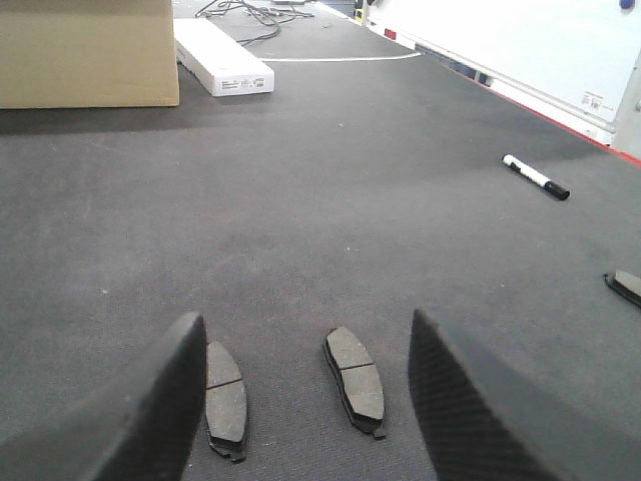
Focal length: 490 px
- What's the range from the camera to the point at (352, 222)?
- That's 25.8 in.
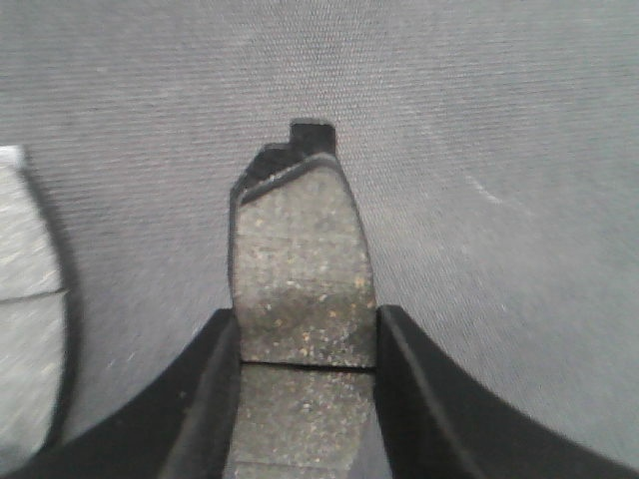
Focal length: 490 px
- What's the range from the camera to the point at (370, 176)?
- That's 8.6 in.
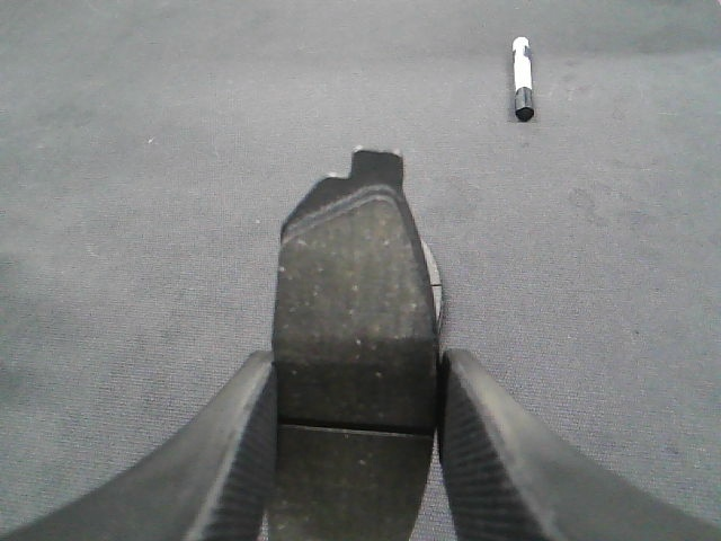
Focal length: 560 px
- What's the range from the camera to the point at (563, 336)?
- That's 14.9 in.
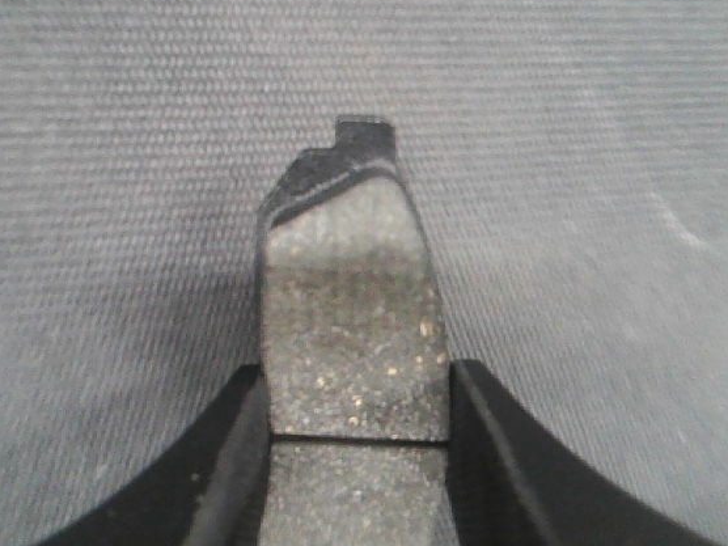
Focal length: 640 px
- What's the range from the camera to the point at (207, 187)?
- That's 5.2 in.
